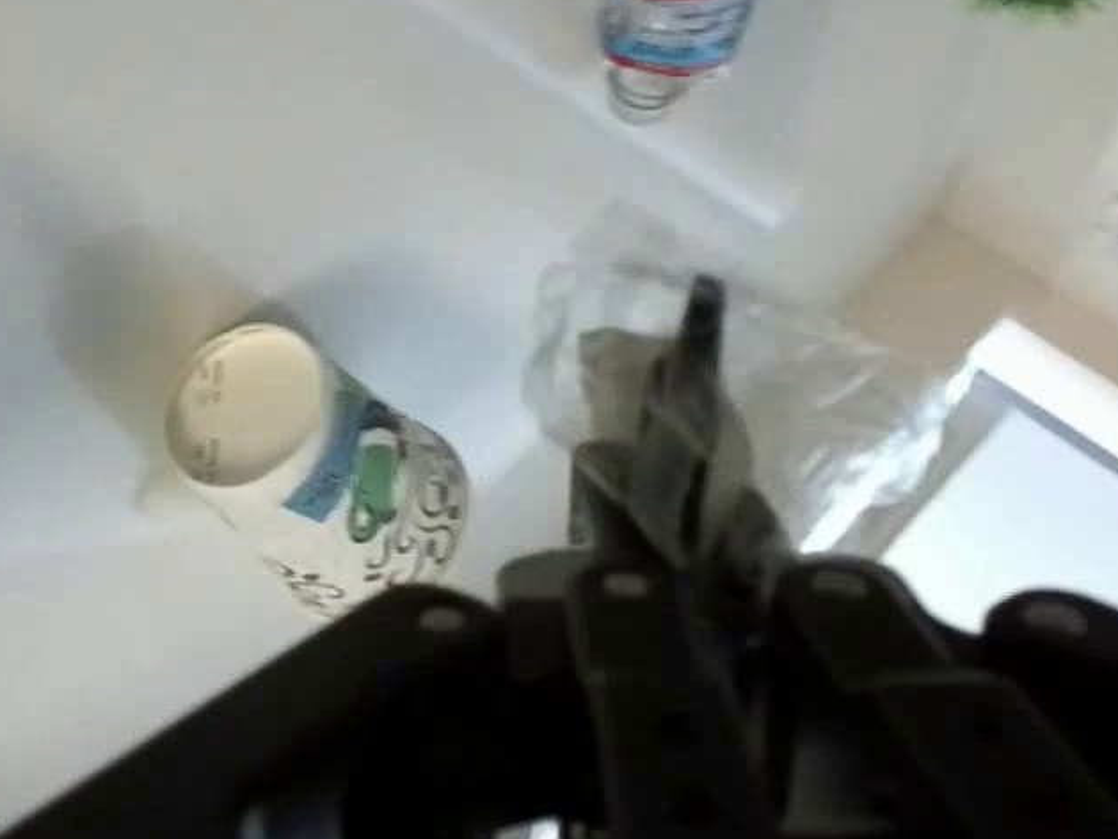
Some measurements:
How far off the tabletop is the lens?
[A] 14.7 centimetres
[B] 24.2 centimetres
B
